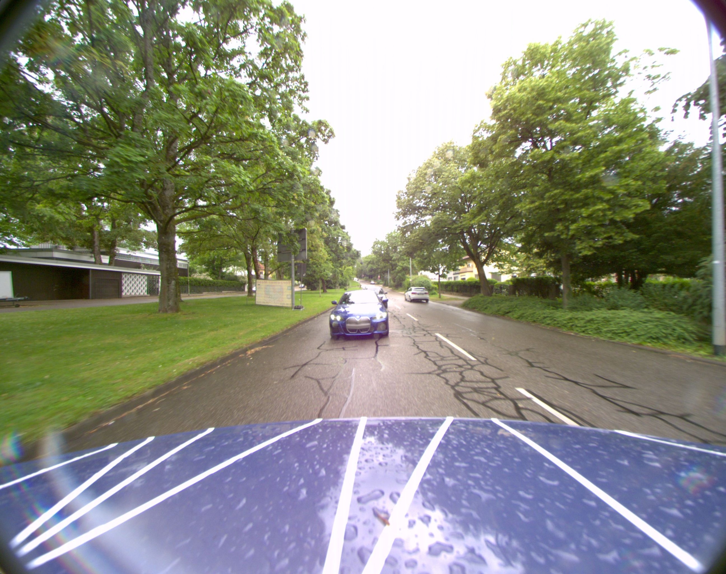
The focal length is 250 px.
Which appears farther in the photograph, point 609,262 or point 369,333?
point 609,262

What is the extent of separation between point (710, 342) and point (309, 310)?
1578 cm

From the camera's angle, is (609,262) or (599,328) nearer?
(599,328)

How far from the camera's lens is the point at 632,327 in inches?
276

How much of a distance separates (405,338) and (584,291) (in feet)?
50.7

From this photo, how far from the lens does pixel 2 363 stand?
524 cm

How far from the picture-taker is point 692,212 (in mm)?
9686

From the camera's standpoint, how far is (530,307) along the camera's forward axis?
38.2 feet

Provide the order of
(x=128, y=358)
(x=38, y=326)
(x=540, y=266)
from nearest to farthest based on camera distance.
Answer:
(x=128, y=358), (x=38, y=326), (x=540, y=266)

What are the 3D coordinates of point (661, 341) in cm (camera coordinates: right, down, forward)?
(753, 131, 647)

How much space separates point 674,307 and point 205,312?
19277 mm

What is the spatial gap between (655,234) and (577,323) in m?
6.39

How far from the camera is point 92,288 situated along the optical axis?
2432 cm

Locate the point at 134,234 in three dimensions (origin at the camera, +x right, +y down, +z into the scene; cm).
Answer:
(-2414, -576, 2671)

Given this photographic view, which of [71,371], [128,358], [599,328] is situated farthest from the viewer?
[599,328]

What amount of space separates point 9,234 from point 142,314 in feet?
83.4

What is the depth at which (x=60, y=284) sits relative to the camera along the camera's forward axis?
76.3 feet

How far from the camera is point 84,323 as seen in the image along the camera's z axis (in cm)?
919

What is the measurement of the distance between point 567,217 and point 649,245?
562cm

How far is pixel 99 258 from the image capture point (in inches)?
1121

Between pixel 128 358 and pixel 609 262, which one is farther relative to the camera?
pixel 609 262

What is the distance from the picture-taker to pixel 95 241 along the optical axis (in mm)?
28299

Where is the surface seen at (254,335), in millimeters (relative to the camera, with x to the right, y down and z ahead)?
(-3827, 1572, 8859)
